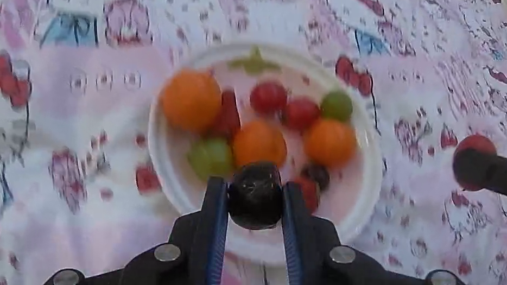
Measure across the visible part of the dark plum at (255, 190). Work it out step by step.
True size ≈ 2.6 cm
Edges: (255, 163), (255, 229)
Apparent size = 229 - 163 = 66 px
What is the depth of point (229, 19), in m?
0.330
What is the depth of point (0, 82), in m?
0.201
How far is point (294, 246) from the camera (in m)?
0.085
